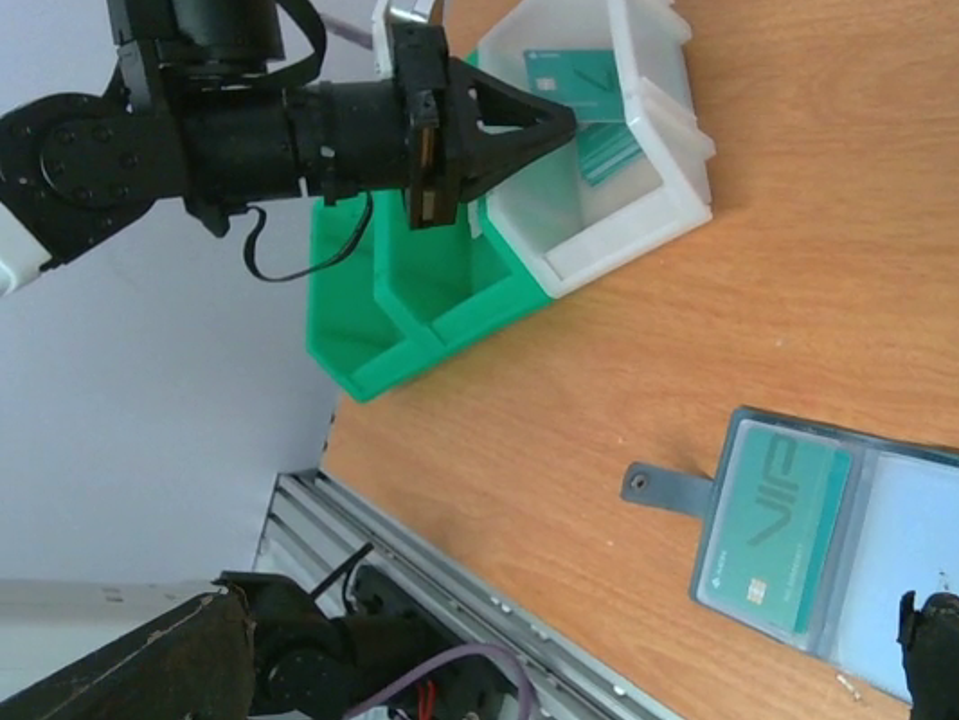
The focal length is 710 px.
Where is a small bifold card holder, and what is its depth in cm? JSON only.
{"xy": [830, 521], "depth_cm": 31.6}
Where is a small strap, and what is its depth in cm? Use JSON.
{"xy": [650, 485], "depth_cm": 36.7}
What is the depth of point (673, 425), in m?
0.403
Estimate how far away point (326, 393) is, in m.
0.765
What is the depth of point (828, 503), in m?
0.318
